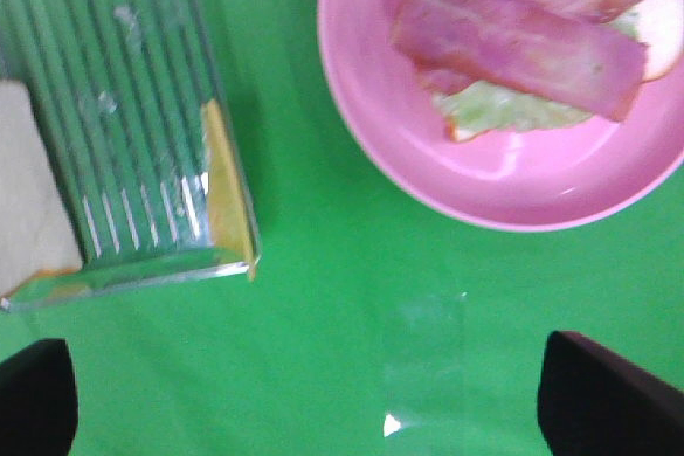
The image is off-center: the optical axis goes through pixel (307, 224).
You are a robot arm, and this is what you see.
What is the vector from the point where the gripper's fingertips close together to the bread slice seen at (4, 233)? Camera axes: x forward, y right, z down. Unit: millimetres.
[153, -143, -28]
